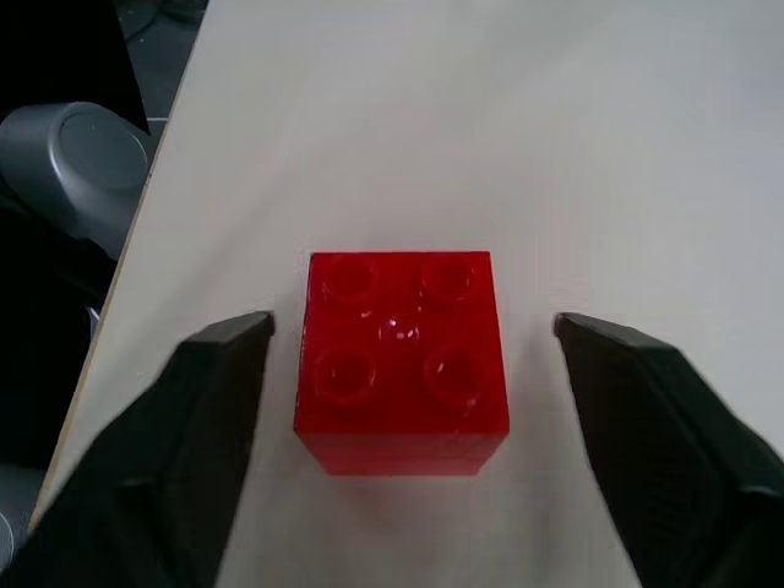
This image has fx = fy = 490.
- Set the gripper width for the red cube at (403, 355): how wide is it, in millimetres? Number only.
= 32
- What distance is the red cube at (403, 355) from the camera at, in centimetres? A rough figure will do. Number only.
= 8
